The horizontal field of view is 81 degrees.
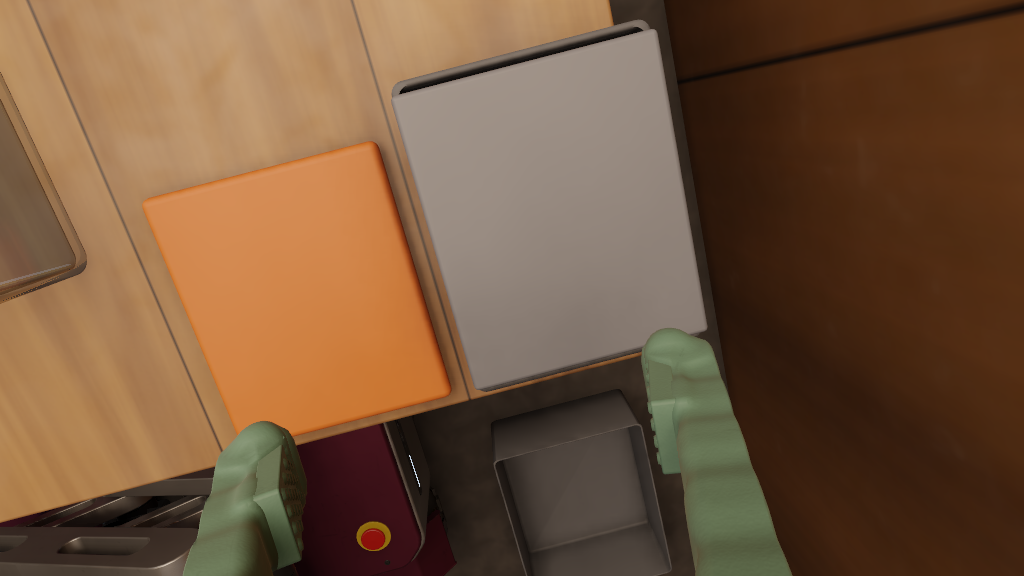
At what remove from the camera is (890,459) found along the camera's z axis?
63.9 centimetres

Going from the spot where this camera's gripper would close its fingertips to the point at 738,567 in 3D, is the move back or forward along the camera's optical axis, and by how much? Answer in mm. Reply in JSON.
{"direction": "back", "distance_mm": 90}

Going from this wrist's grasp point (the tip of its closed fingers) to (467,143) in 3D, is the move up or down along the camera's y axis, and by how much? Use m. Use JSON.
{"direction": "up", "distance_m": 0.089}

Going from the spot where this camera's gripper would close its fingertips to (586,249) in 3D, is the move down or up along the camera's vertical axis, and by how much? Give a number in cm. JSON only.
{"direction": "up", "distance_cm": 5.0}

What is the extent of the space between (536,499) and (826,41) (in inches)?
35.55

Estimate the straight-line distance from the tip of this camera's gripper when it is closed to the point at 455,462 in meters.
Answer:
1.00

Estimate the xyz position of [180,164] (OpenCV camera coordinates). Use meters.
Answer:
(-0.150, -0.056, 0.272)

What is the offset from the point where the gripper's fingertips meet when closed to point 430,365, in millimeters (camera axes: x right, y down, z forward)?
(-29, 3, 127)

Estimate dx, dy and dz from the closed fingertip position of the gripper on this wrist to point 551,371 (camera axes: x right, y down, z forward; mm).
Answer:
(28, 0, 87)

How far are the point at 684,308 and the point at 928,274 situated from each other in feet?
1.27

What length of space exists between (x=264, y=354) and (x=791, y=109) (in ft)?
1.98

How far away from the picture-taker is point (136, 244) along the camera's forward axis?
27.9cm

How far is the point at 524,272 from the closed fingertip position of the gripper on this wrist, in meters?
0.08

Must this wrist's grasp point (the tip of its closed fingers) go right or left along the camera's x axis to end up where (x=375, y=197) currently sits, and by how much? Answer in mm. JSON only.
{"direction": "left", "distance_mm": 51}

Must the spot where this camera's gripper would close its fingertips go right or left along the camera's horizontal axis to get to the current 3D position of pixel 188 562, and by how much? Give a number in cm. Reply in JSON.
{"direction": "left", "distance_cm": 4.8}

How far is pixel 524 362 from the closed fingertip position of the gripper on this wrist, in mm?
78

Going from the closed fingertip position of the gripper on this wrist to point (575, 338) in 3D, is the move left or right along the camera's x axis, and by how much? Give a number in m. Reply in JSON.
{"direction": "right", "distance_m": 0.037}

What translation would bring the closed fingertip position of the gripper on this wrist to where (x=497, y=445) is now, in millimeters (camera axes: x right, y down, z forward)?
(-14, 231, 846)

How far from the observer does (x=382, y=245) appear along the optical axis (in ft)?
0.92

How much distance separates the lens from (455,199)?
227 mm
